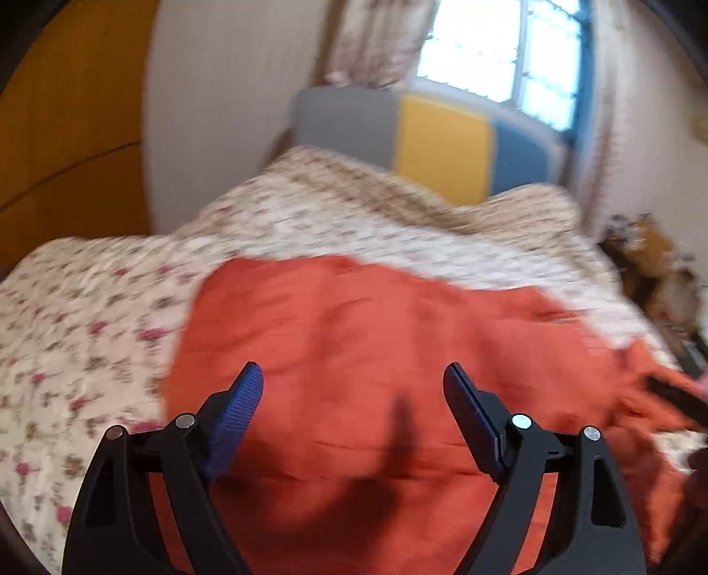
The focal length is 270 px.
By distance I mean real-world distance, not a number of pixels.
Distance, pixel 490,143 to pixel 163,366? No need to be exact. Spell it out. one thousand one hundred sixty-one millimetres
Looking at this photo, what's the depth of pixel 299,123? No need to be exact. Spell it out. eight hundred one millimetres
Camera distance of pixel 506,108? No need to be exact. Spell it out. nine hundred ninety-one millimetres
Tell me which of pixel 575,331 and pixel 513,254 is more distant from the lens. pixel 513,254
